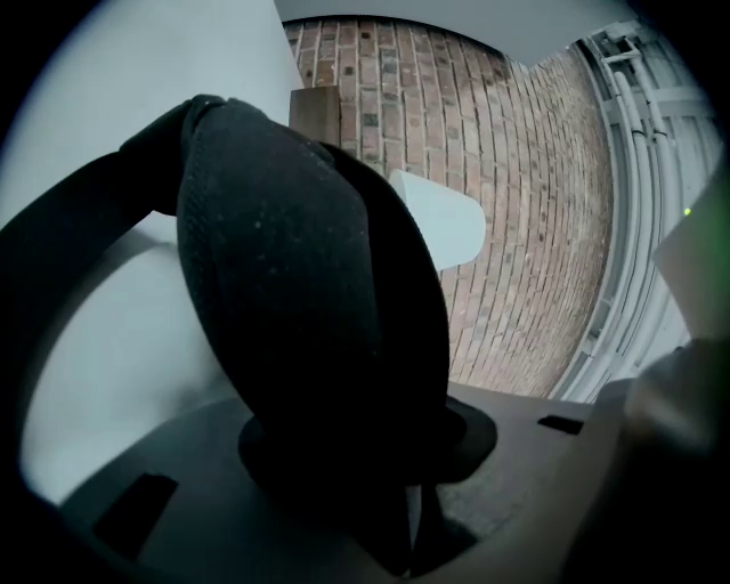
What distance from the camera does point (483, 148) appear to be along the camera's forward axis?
1.233 feet

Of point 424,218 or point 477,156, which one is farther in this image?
point 477,156

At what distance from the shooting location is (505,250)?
1.603ft

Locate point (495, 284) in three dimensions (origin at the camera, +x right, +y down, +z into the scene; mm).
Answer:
(460, -18, 528)

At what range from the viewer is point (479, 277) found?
1.689 feet

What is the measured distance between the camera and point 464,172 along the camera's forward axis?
402 millimetres

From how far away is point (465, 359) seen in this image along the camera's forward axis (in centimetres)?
63.8

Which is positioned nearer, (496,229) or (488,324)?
(496,229)

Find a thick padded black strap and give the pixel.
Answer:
(308, 284)

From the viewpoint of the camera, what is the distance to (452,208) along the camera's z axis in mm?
255

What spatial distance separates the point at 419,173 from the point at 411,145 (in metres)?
0.082

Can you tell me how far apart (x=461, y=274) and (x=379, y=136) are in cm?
46.5

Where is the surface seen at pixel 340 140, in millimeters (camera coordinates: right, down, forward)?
(-64, -383, 360)

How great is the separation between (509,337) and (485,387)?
1.056ft

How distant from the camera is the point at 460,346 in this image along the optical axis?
0.608m

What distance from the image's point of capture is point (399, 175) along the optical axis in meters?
0.242

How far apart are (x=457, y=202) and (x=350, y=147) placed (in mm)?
311

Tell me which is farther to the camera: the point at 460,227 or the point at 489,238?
the point at 489,238
